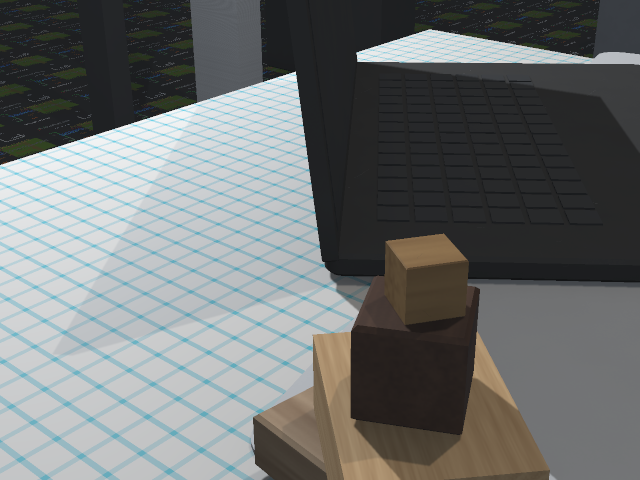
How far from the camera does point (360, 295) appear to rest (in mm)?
420

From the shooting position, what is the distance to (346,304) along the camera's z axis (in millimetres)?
413

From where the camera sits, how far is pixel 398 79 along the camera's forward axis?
0.679 metres

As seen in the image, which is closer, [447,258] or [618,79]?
[447,258]

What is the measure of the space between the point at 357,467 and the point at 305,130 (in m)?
0.198

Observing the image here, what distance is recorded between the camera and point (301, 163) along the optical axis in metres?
0.570

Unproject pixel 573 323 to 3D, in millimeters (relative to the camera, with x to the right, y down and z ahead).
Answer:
(109, 36, 393)

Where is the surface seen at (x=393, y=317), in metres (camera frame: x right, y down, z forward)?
(0.019, 0.020, 0.241)

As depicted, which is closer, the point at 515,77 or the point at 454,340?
the point at 454,340

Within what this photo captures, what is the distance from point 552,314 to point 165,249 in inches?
7.59

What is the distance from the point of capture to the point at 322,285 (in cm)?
42.9

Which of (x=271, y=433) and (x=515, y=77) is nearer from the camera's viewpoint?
(x=271, y=433)

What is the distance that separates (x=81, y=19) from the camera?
247.9cm

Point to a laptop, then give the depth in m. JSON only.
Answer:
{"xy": [468, 157], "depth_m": 0.534}

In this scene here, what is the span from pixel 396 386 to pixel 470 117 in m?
0.385

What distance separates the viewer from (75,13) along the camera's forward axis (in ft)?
13.775

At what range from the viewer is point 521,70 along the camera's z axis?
0.702 m

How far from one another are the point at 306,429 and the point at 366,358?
6.3 cm
